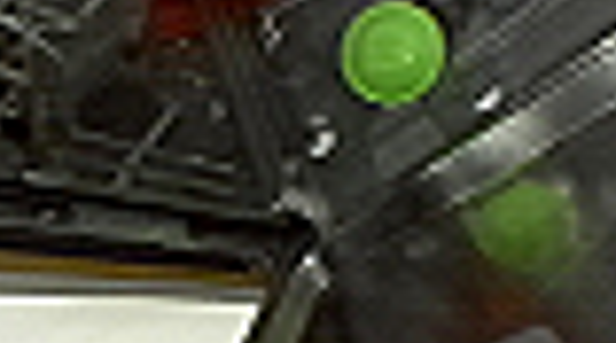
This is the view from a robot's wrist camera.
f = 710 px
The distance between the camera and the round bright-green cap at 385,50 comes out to 62 cm.
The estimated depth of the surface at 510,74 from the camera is 64 cm.
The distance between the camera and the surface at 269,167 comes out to 74 cm.
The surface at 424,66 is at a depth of 64 cm.
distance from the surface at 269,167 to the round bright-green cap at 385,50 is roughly 19 cm
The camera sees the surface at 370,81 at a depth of 64 cm.
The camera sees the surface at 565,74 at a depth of 59 cm.
